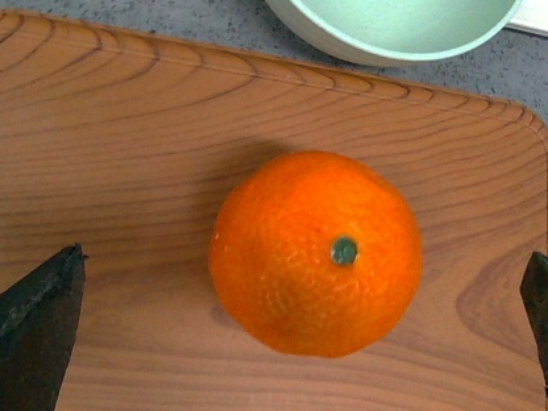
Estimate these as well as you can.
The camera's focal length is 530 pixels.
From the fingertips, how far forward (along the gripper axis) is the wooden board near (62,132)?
0.116 m
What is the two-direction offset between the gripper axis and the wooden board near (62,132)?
0.086 m left; 0.026 m down
